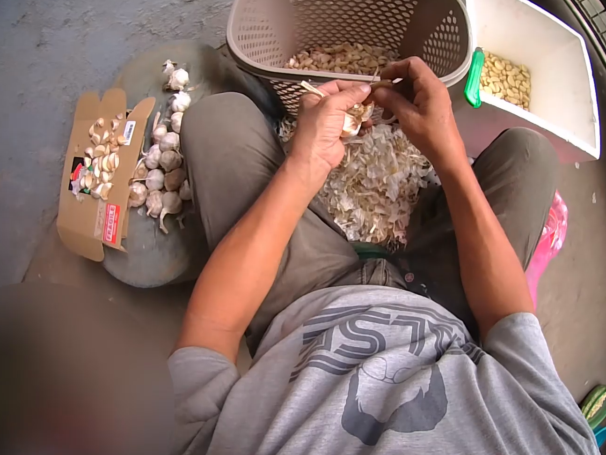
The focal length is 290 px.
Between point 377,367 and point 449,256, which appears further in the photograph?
point 449,256

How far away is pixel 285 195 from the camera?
1.087 ft

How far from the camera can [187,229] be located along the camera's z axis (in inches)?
22.26

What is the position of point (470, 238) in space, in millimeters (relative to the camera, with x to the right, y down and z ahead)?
(203, 9, 308)

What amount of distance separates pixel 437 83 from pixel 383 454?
353mm

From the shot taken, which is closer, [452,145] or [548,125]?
[452,145]

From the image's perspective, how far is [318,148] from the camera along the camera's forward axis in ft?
1.047

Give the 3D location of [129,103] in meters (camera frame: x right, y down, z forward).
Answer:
(-0.418, -0.306, 0.548)

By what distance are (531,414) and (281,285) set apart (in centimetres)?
33.3

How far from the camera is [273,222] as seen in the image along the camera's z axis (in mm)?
334

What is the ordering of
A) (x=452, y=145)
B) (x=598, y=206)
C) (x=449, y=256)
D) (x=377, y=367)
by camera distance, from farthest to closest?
(x=598, y=206)
(x=449, y=256)
(x=452, y=145)
(x=377, y=367)

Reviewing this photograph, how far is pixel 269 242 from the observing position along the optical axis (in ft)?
1.101

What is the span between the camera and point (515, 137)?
330 millimetres

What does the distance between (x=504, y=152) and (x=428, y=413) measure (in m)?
0.376

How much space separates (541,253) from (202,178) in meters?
0.728

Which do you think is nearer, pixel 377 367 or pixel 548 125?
pixel 377 367

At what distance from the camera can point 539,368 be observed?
0.615ft

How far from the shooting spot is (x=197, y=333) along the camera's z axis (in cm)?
30.6

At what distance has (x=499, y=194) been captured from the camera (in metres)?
0.337

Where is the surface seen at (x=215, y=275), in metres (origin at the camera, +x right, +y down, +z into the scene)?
(-0.104, 0.054, 0.325)

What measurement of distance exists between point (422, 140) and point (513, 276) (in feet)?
0.661

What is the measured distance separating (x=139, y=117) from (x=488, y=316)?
0.689m

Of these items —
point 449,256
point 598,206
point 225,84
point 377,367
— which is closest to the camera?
point 377,367
